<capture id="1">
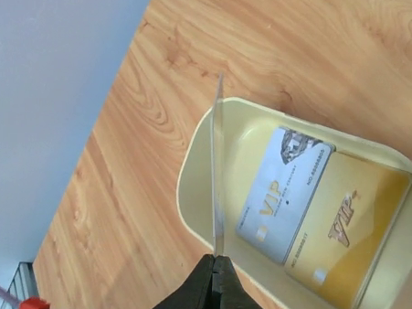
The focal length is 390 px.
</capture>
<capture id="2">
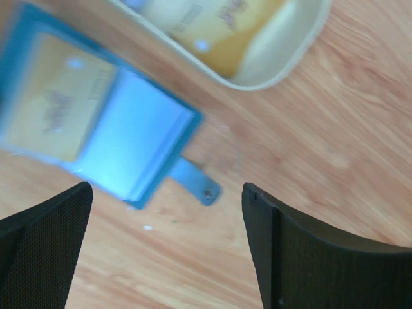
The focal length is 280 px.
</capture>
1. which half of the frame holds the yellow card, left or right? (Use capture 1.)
Right
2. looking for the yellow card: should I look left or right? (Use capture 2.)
Left
